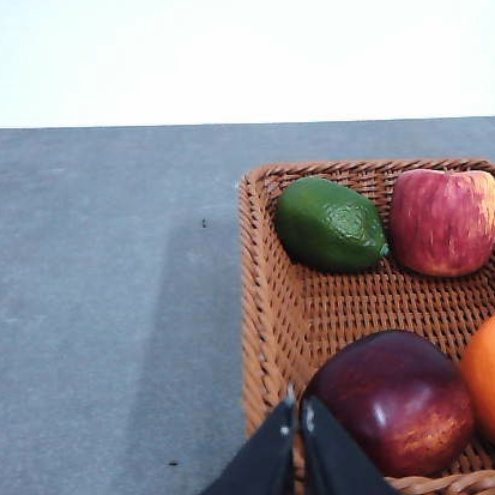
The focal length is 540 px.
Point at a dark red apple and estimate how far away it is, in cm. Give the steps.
Pixel: (399, 396)
Edge pixels: (347, 346), (456, 456)
Size in pixels = √((456 − 347)² + (456 − 346)²) = 155 px
Real size ≈ 5.8 cm
Depth = focal length × real size / size in pixels = 540 × 5.8 / 155 = 20.2 cm
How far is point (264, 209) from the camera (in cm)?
36.1
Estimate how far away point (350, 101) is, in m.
0.704
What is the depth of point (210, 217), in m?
0.473
